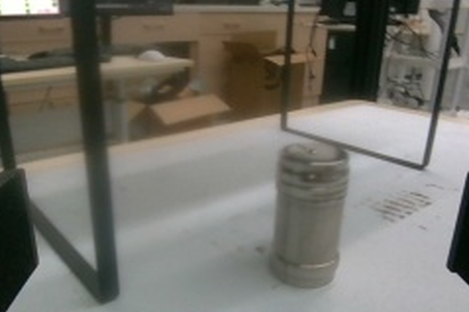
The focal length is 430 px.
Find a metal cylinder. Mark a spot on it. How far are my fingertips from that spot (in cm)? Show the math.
Where the fingertips would meet: at (235, 197), depth: about 11.4 cm
Metal cylinder: at (312, 171), depth: about 23.0 cm
Ahead = object depth - fingertip depth = 23.0 - 11.4 = 11.6 cm
Right of the fingertips: about 5.2 cm
Down from the fingertips: about -0.6 cm
Distance = sqrt(ahead^2 + right^2 + down^2) = sqrt(11.6^2 + 5.2^2 + (-0.6)^2) = 12.7 cm
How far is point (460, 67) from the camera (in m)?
2.71
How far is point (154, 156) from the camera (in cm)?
48.4
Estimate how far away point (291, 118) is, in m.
0.65
